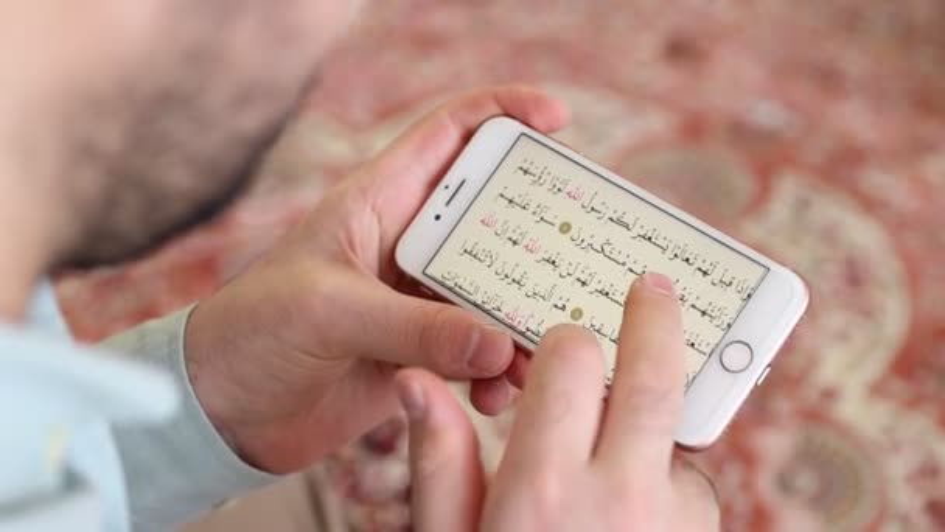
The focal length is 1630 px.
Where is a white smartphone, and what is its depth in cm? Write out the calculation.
Location: (589, 262)
Edges: (434, 190), (779, 346)
Apparent size = √((779 − 434)² + (346 − 190)²) = 379 px
True size ≈ 13.2 cm
Depth = focal length × true size / apparent size = 1630 × 13.2 / 379 = 56.8 cm
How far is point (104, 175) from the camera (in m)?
0.404
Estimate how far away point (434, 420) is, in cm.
46.9
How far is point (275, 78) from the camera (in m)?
0.415
